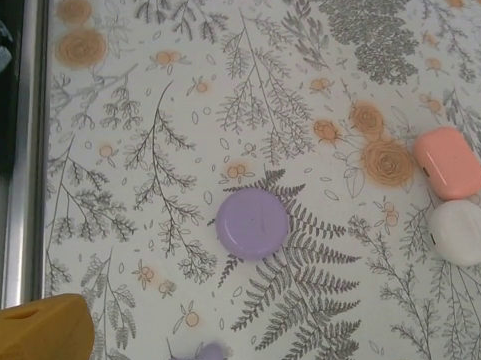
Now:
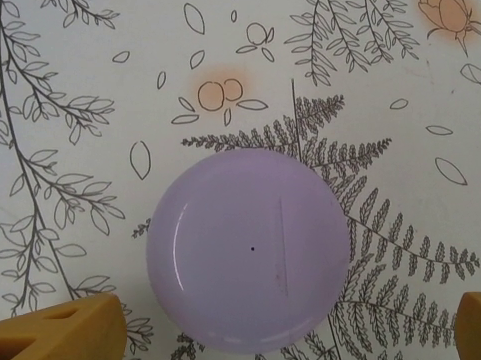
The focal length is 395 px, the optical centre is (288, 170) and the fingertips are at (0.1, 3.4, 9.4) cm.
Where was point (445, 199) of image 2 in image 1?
[329, 206]
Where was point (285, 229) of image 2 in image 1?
[264, 214]
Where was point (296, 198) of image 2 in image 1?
[267, 204]
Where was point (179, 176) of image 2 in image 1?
[224, 200]
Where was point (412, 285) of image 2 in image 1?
[317, 240]
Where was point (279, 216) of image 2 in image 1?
[262, 210]
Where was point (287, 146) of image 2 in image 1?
[263, 189]
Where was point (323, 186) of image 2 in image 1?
[279, 202]
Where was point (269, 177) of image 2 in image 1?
[257, 197]
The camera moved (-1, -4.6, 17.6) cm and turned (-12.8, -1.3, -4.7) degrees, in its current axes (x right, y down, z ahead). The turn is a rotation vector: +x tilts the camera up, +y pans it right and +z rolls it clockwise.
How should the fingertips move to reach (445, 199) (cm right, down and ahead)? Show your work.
Match in image 1: (329, 206)
Lens distortion: small
Corrected for the turn = (329, 206) rotated by (12.8, 1.3, 4.7) degrees = (339, 121)
Disparity in x = 339 − 445 = -106 px
Pixels from centre = 339 − 288 = 51 px
Depth = (focal length × move right − pixels from centre × move ahead) ÷ disparity = (395 × (-1) − 51 × 17.6) ÷ (-106) = (-395 − 897.6) ÷ (-106) = -1292.6 ÷ (-106) = 12.2 cm
Right of the camera = (x − centre x) × depth ÷ focal length = (445 − 288) × 12.2 ÷ 395 = 4.8 cm
Down from the camera = (y − centre y) × depth ÷ focal length = (199 − 170) × 12.2 ÷ 395 = 0.9 cm
Offset = (right, down, depth) − fingertips = (4.8, 0.9, 12.2) − (0.1, 3.4, 9.4) = (4.7, -2.5, 2.8) cm
Between the fingers? no
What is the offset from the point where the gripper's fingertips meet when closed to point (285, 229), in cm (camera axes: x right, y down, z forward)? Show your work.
Match in image 1: (264, 214)
Lens distortion: small
Corrected for the turn = (264, 214) rotated by (12.8, 1.3, 4.7) degrees = (273, 124)
Disparity in y = 124 − 229 = -105 px
Pixels from centre = 124 − 170 = -46 px
Depth = (focal length × move down − pixels from centre × move ahead) ÷ disparity = (395 × (-4.6) − (-46) × 17.6) ÷ (-105) = (-1817 − (-809.6)) ÷ (-105) = -1007.4 ÷ (-105) = 9.6 cm
Right of the camera = (x − centre x) × depth ÷ focal length = (285 − 288) × 9.6 ÷ 395 = -0.1 cm
Down from the camera = (y − centre y) × depth ÷ focal length = (229 − 170) × 9.6 ÷ 395 = 1.4 cm
Offset = (right, down, depth) − fingertips = (-0.1, 1.4, 9.6) − (0.1, 3.4, 9.4) = (-0.2, -2.0, 0.2) cm
Between the fingers? maybe
